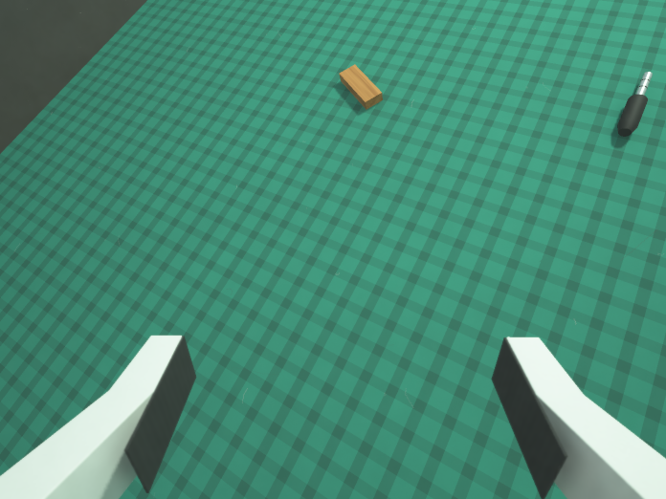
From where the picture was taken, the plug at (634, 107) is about 28.8 cm away.
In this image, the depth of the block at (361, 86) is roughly 35.7 cm.
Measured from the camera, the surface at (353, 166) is 33.1 cm away.
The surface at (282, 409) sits 25.6 cm from the camera.
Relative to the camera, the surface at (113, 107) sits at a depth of 43.0 cm.
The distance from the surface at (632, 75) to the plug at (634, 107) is 5.0 cm.
